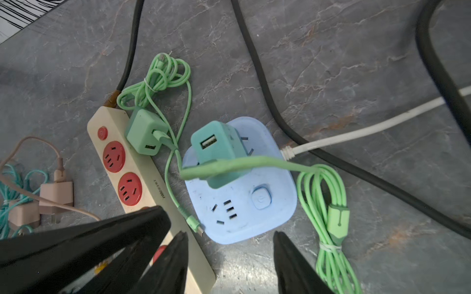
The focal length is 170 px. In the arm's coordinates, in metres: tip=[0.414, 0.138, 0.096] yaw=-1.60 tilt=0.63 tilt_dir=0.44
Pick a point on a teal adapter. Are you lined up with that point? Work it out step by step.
Teal adapter: at (146, 130)
Spot straight below the gripper: (250, 212)
Offset right in the picture ≈ -0.115 m
Offset up in the picture ≈ 0.075 m
Picture right, in the arm's axes = (cos(yaw), sin(yaw)) = (cos(-1.60), sin(-1.60)) = (-0.029, -1.000)
Picture up, in the arm's axes = (-sin(yaw), cos(yaw)) = (1.000, -0.029)
Move = offset right × picture right + offset up × picture up = -0.115 × (-0.029, -1.000) + 0.075 × (1.000, -0.029) = (0.078, 0.113) m
Target = tip + move = (0.414, 0.138) + (0.078, 0.113) = (0.492, 0.251) m
Distance to move = √(0.078² + 0.113²) = 0.137 m
Lined up (within 0.02 m)? 0.137 ≥ 0.02, so no
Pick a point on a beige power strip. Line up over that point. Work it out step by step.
Beige power strip: at (108, 121)
Spot straight below the gripper: (250, 212)
Offset right in the picture ≈ -0.184 m
Offset up in the picture ≈ 0.090 m
Picture right, in the arm's axes = (cos(yaw), sin(yaw)) = (cos(-1.60), sin(-1.60)) = (-0.029, -1.000)
Picture up, in the arm's axes = (-sin(yaw), cos(yaw)) = (1.000, -0.029)
Move = offset right × picture right + offset up × picture up = -0.184 × (-0.029, -1.000) + 0.090 × (1.000, -0.029) = (0.095, 0.181) m
Target = tip + move = (0.414, 0.138) + (0.095, 0.181) = (0.509, 0.319) m
Distance to move = √(0.095² + 0.181²) = 0.204 m
Lined up before moving (within 0.02 m)? 0.204 ≥ 0.02, so no
